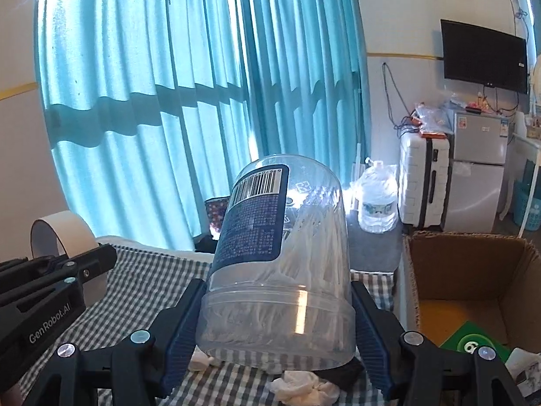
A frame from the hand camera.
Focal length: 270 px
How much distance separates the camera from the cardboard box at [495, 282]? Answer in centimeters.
33.8 centimeters.

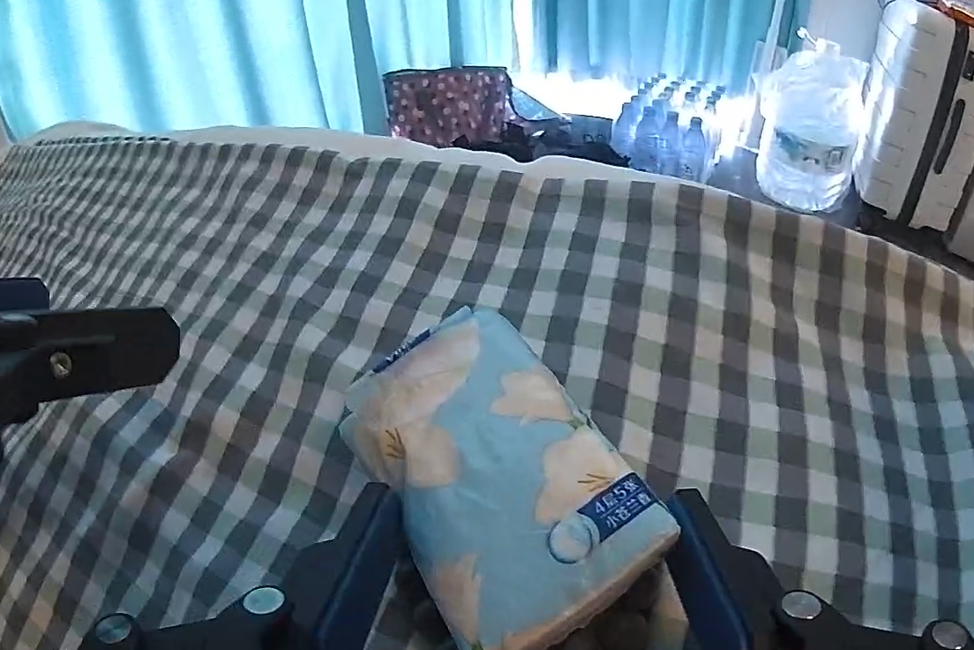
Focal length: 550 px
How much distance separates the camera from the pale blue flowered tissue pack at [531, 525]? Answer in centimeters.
10.1 centimeters.

